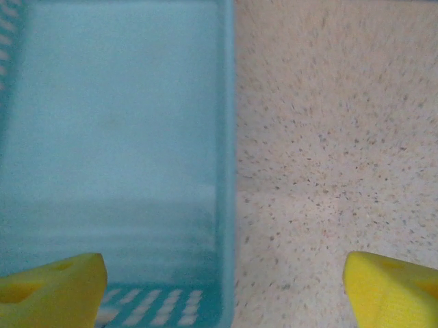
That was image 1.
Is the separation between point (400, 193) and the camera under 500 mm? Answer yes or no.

Yes

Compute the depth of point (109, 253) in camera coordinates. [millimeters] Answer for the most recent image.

216 mm, roughly.

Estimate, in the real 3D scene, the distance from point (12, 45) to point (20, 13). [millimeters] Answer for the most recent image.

Straight line: 38 mm.

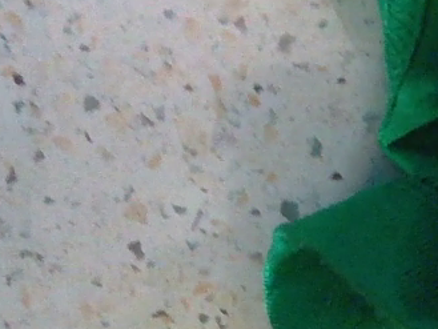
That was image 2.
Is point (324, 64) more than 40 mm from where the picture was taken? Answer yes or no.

Yes

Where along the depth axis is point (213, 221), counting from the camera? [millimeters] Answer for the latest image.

91 mm or so.

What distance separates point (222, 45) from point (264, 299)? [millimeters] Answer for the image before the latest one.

~224 mm

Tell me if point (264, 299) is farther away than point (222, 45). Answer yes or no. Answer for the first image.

No

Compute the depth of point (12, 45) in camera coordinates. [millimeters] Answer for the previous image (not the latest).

It's roughly 255 mm from the lens.

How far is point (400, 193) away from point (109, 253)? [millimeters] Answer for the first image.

246 mm or so.

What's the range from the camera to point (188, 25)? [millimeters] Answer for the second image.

Somewhere near 89 mm.

